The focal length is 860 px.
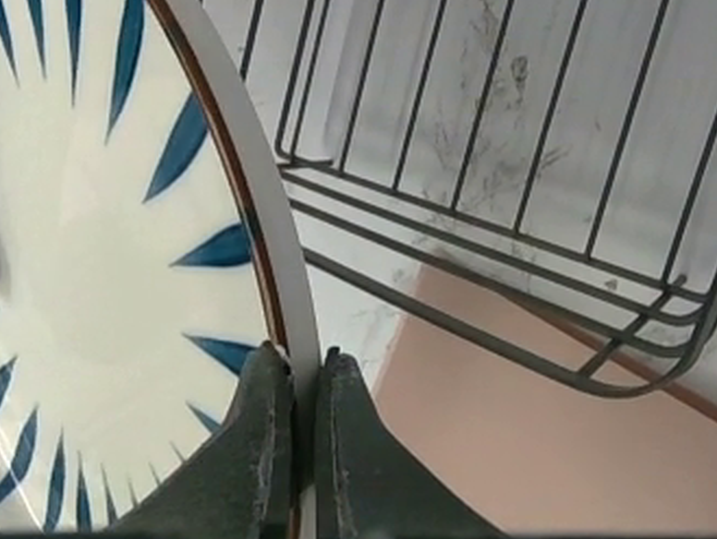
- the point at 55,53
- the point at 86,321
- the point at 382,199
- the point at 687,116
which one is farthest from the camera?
the point at 382,199

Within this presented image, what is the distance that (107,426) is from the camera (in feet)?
0.70

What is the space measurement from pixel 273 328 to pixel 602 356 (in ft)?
0.49

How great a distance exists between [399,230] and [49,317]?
20.2 centimetres

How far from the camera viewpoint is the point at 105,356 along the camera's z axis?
206 mm

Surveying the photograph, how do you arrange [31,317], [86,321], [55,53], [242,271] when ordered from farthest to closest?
[31,317] > [86,321] > [55,53] > [242,271]

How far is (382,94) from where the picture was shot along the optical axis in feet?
1.31

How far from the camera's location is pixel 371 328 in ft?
1.34

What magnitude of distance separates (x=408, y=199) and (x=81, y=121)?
0.734ft

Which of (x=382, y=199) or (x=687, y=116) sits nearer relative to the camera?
(x=687, y=116)

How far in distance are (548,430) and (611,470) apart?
0.095 ft

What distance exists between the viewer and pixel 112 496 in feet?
0.72

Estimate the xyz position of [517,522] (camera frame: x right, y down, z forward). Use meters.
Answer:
(0.065, 0.104, 0.356)

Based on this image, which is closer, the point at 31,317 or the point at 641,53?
the point at 31,317

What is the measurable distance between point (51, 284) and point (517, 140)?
21.2 centimetres

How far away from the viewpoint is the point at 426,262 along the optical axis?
38.6 centimetres

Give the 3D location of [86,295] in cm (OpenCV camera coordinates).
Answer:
(-6.7, 0.6, 20.5)

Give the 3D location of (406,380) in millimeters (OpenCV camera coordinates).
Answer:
(21, 51, 392)

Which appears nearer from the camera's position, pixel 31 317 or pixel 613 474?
pixel 31 317

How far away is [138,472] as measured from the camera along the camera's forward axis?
0.21 m

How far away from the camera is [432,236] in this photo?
15.02 inches

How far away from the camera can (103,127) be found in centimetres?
17.9

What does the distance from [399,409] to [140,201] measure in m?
0.24
